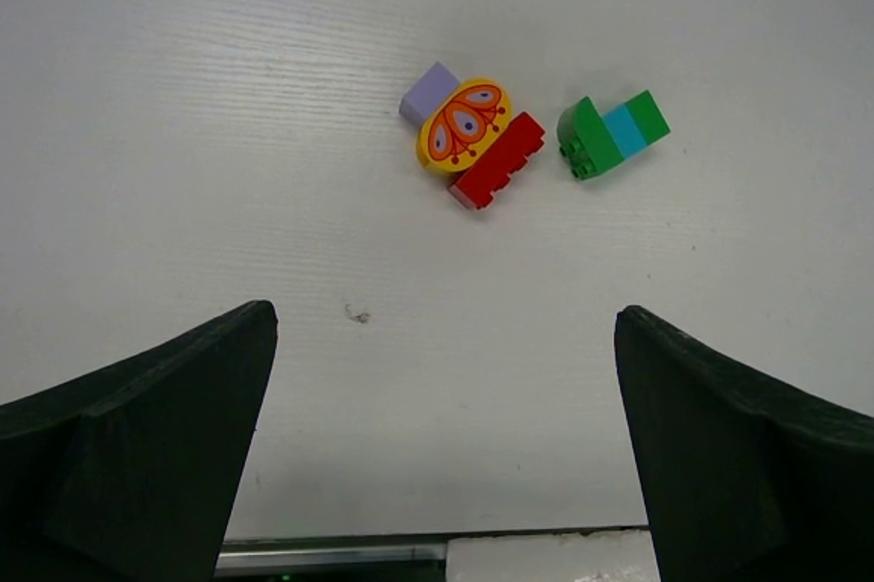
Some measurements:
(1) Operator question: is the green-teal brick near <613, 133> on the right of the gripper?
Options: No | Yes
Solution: Yes
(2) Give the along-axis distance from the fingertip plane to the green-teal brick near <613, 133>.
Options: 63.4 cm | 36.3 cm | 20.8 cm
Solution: 20.8 cm
